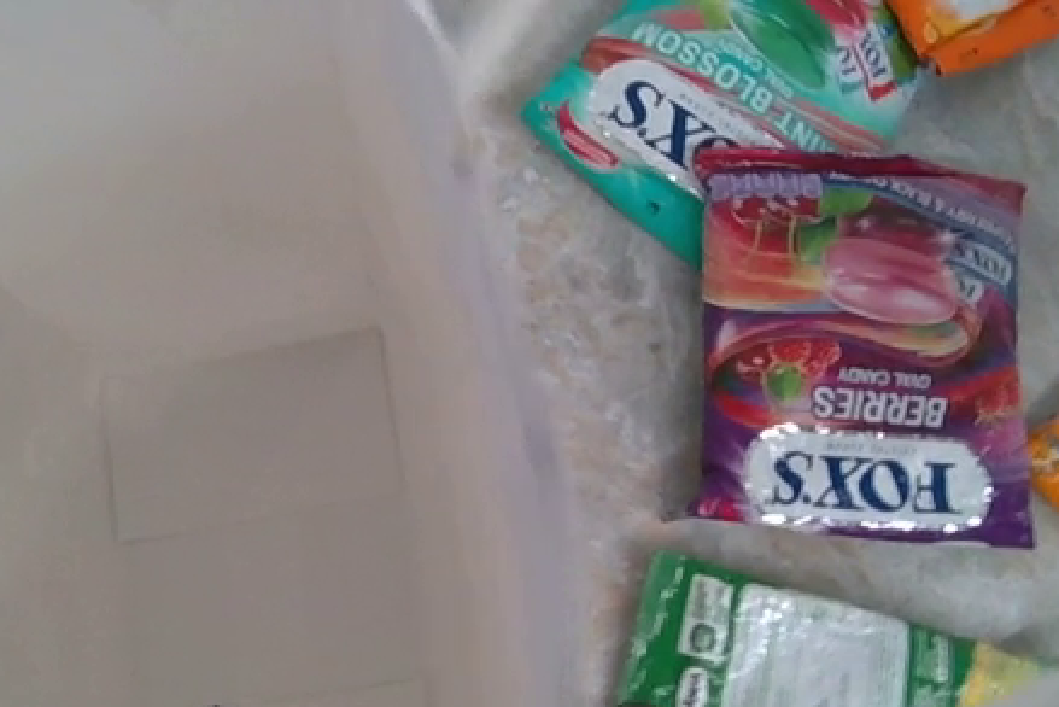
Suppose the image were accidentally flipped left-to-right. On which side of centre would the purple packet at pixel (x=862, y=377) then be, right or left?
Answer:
left
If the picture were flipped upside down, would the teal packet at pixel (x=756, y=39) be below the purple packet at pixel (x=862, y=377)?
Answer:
yes
